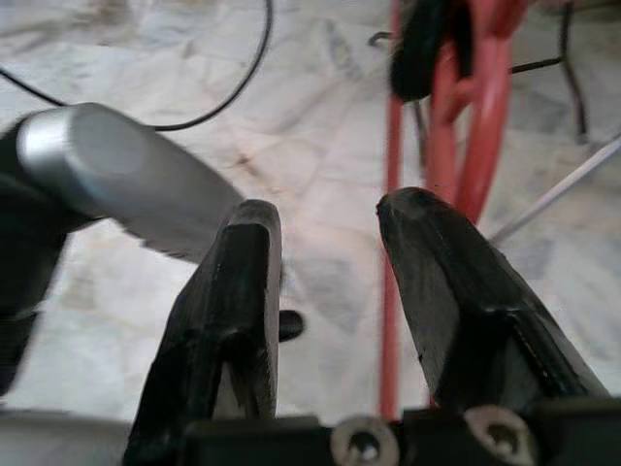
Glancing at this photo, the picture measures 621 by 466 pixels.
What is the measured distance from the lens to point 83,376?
33.93 inches

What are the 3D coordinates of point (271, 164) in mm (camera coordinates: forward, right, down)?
(1120, -113, -180)

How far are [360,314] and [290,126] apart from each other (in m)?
0.62

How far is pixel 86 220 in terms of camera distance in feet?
1.05

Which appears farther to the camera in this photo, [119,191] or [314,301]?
[314,301]

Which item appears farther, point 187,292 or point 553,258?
point 553,258

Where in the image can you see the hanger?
(475, 125)

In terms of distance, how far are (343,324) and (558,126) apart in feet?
2.79

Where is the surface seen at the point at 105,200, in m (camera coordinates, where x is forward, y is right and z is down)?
(0.297, -0.157, -0.020)

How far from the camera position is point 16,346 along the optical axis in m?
0.27

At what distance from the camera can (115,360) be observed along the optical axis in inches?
34.35

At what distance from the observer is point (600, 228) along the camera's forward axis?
0.95 meters

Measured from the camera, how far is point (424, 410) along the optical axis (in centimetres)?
6.2

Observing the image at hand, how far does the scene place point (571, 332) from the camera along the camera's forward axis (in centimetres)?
84.7

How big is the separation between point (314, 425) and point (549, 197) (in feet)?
3.08

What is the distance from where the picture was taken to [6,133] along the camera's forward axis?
0.28 metres

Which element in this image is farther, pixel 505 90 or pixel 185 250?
pixel 185 250

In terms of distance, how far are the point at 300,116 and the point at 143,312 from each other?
0.72 metres
